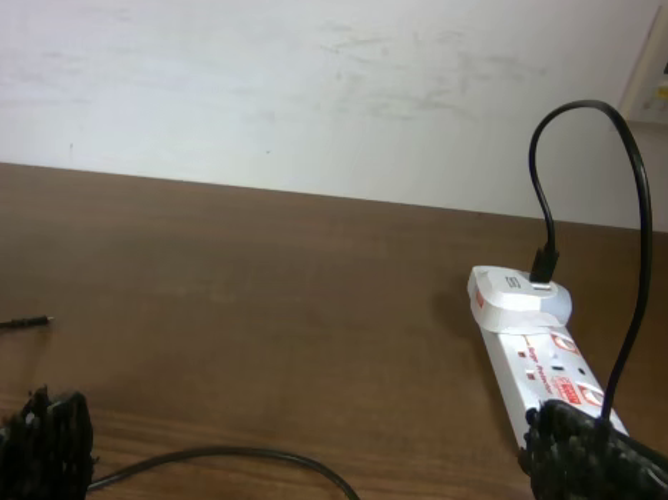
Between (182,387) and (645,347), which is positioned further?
(645,347)

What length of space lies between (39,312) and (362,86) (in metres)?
0.42

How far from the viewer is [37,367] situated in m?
0.32

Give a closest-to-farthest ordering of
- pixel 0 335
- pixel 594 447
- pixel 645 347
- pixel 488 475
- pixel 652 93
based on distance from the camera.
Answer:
1. pixel 594 447
2. pixel 488 475
3. pixel 0 335
4. pixel 645 347
5. pixel 652 93

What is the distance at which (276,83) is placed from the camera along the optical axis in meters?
0.56

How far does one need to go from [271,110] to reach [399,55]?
0.553 ft

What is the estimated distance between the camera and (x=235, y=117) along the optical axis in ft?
1.92

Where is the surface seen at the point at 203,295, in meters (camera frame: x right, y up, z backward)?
(-0.116, -0.040, -0.409)

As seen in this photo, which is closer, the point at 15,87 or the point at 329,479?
the point at 329,479

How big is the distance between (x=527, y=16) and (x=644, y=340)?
14.16 inches

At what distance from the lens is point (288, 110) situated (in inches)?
22.81

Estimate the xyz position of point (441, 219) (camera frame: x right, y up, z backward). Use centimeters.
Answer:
(13.8, 4.0, -60.6)

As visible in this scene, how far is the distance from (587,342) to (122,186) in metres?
0.56

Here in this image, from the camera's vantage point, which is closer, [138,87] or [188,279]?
[188,279]

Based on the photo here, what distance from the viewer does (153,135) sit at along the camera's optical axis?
601mm

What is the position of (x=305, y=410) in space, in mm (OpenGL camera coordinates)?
(-19, -108, -310)

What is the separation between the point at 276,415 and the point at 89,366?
0.459ft

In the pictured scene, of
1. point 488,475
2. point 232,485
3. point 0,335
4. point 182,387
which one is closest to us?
point 232,485

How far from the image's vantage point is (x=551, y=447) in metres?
0.09

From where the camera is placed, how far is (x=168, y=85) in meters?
0.57

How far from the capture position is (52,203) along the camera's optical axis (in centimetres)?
53.3

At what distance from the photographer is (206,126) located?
59.3 cm

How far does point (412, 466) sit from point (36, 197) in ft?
1.71
